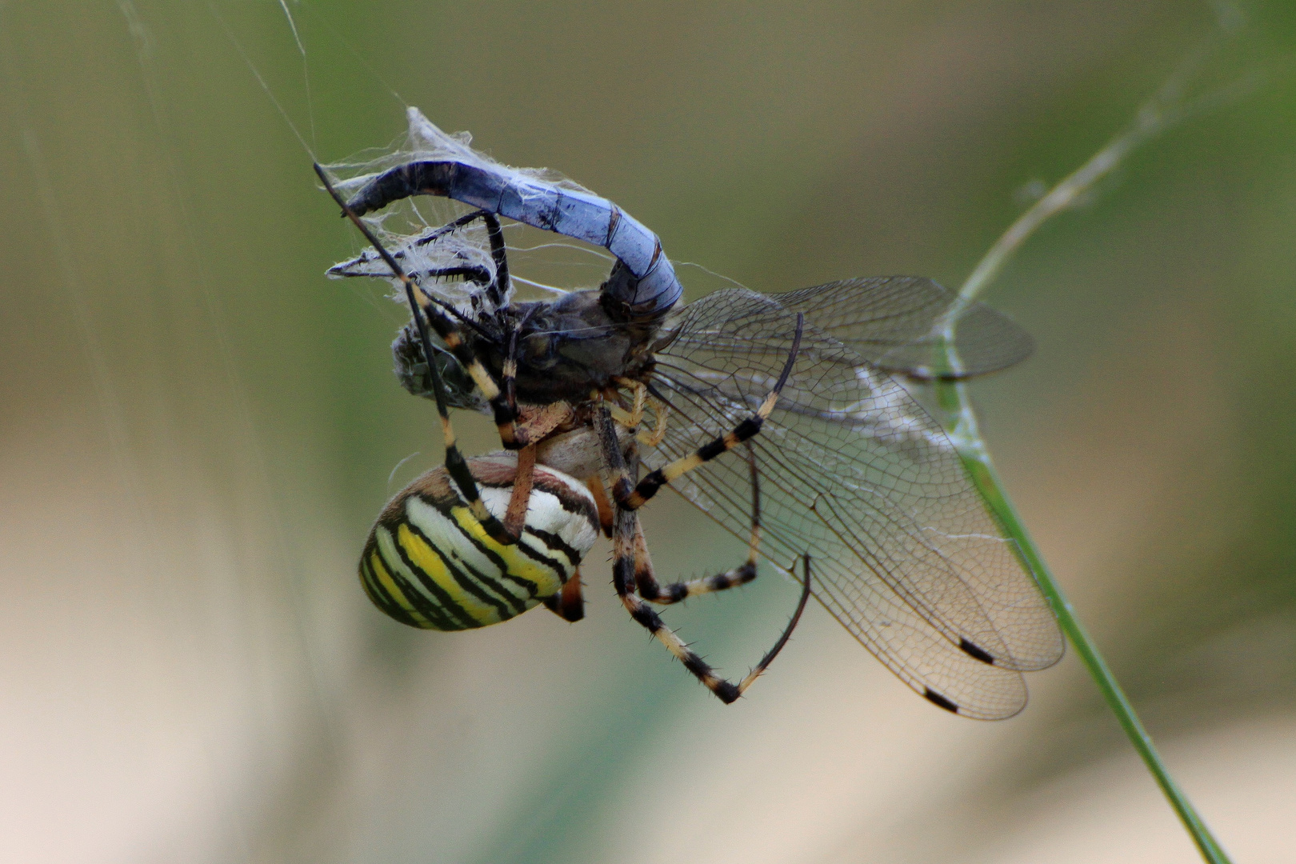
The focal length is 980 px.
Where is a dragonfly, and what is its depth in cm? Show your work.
Pixel: (690, 430)
Opposite edges: (332, 275), (1053, 617)
Size in pixels = √((1053 − 332)² + (617 − 275)²) = 798 px
Physical size ≈ 4.9 cm
Distance from the camera = focal length × physical size / size in pixels = 980 × 4.9 / 798 = 6.0 cm
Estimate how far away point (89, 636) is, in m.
0.076
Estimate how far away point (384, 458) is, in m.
0.081
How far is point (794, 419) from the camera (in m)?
0.063
